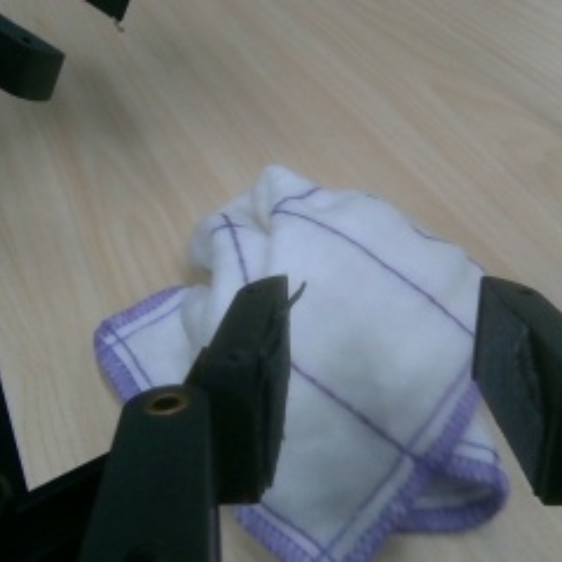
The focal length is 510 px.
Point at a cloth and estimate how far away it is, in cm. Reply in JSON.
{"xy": [389, 469], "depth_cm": 13.6}
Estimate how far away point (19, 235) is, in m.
0.221
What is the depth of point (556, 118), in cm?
26.6
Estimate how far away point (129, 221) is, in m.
0.225
